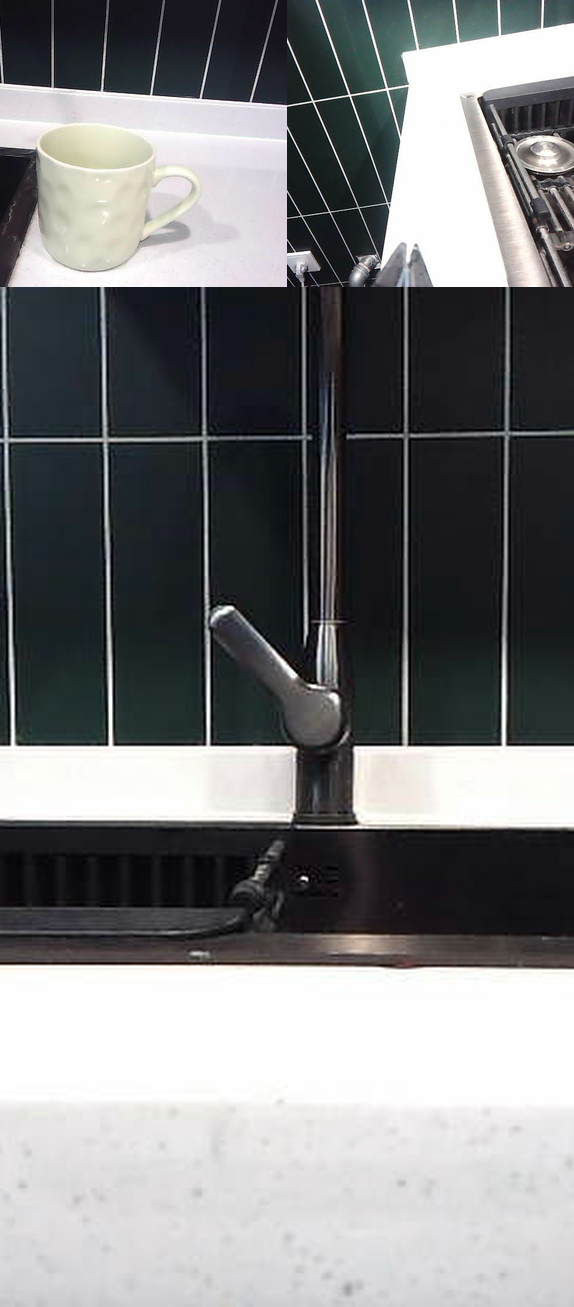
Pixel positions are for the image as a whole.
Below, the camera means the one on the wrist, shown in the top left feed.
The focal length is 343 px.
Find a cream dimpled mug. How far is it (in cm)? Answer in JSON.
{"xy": [95, 197], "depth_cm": 23.7}
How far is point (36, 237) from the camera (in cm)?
30.2
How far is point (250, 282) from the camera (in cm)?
27.1
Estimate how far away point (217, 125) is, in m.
0.545
